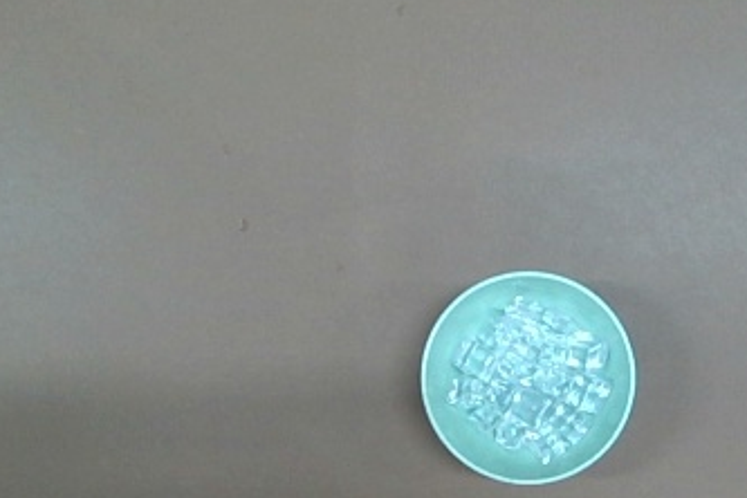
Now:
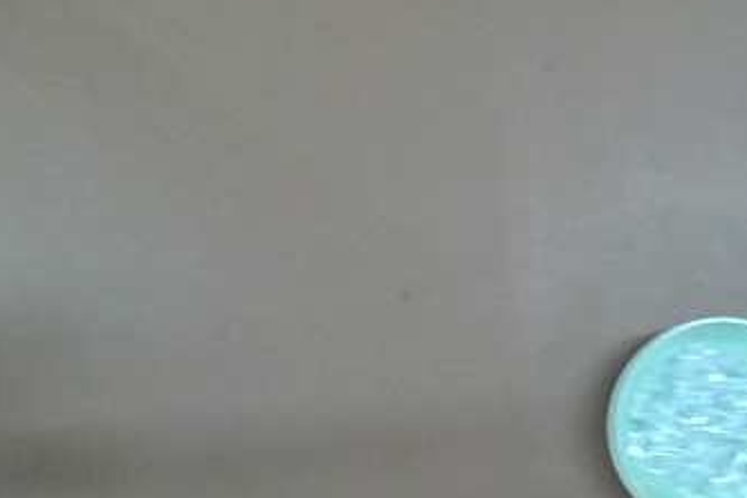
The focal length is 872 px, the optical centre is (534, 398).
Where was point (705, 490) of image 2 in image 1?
[516, 441]
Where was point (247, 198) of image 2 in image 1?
[94, 113]
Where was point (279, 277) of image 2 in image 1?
[121, 195]
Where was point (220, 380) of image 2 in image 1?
[58, 292]
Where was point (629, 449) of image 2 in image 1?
[447, 396]
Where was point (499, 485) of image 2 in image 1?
[323, 419]
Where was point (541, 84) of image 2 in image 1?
[392, 25]
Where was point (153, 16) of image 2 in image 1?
out of view
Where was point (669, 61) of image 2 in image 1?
[520, 14]
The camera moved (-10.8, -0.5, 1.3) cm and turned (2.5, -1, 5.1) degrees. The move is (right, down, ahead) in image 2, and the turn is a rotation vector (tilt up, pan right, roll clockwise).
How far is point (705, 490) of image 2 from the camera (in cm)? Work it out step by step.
Same point in image 1: (516, 441)
Lens distortion: small
Corrected for the turn = (516, 441) rotated by (-2.5, 1, -5.1) degrees = (537, 480)
Parallax in x = 537 − 705 = -168 px
Pixels from centre = 537 − 534 = 3 px
Depth = (focal length × move right − pixels from centre × move ahead) ÷ parallax = (872 × (-10.8) − 3 × 1.3) ÷ (-168) = (-9417.6 − 3.9) ÷ (-168) = -9421.5 ÷ (-168) = 56.1 cm
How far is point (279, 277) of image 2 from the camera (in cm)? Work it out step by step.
Same point in image 1: (121, 195)
Lens distortion: small
Corrected for the turn = (121, 195) rotated by (-2.5, 1, -5.1) degrees = (128, 272)
Parallax in x = 128 − 279 = -151 px
Pixels from centre = 128 − 534 = -406 px
Depth = (focal length × move right − pixels from centre × move ahead) ÷ parallax = (872 × (-10.8) − (-406) × 1.3) ÷ (-151) = (-9417.6 − (-527.8)) ÷ (-151) = -8889.8 ÷ (-151) = 58.9 cm
